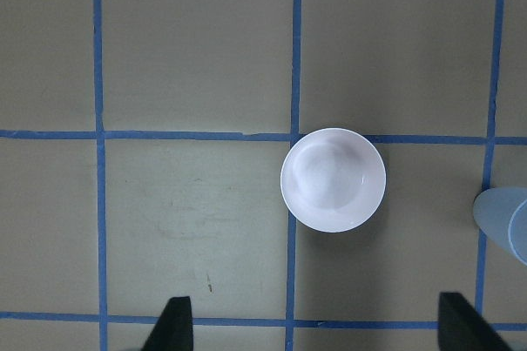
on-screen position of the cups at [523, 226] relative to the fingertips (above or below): above
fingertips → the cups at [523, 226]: 0.310m
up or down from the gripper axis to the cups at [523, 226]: down
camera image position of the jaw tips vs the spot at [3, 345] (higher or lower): higher
